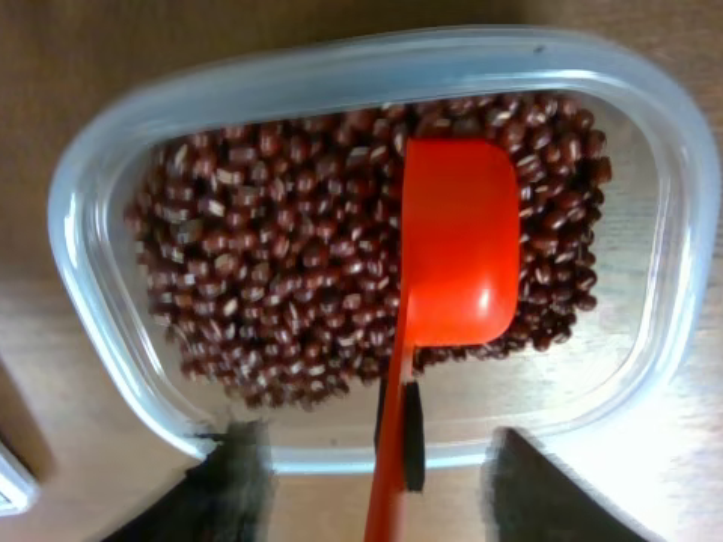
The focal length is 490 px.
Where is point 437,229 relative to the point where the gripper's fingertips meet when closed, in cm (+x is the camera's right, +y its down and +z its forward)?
(1.5, -4.5, 2.6)

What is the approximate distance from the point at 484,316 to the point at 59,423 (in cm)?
24.5

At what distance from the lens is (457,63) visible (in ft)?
0.318

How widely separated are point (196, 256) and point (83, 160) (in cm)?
3.7

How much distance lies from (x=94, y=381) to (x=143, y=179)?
0.157 metres

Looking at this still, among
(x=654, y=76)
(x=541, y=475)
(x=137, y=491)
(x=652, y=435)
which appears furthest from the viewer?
(x=137, y=491)

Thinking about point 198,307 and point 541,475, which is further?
point 198,307

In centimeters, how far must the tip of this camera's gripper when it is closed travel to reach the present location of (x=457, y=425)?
16.0

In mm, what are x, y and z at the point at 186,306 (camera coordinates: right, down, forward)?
(-50, 10, 143)

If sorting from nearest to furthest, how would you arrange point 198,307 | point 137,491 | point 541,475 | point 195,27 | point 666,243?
1. point 541,475
2. point 666,243
3. point 198,307
4. point 195,27
5. point 137,491

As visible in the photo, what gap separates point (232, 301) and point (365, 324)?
0.134ft

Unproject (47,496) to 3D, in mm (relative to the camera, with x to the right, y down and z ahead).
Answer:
(-183, 131, 292)

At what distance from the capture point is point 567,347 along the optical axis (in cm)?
21.5

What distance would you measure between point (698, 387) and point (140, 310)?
9.40 inches

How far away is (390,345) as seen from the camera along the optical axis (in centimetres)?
15.9

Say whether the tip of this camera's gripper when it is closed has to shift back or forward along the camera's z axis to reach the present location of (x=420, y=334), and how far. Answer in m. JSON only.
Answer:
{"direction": "forward", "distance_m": 0.031}

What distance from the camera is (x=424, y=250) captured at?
12.1cm

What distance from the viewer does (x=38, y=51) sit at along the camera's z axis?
174mm

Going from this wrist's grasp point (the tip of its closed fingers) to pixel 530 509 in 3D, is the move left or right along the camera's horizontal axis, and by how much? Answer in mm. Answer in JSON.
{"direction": "right", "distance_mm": 20}

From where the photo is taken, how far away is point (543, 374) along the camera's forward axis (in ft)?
0.733

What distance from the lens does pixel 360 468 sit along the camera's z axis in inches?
5.96

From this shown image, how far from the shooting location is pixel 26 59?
17.5 cm

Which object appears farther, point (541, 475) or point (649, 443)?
point (649, 443)

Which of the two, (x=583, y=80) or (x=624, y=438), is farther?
(x=624, y=438)

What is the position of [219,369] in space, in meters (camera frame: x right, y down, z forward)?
(-0.045, 0.031, 0.157)

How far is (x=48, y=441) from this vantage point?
10.60 inches

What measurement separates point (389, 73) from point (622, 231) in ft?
0.436
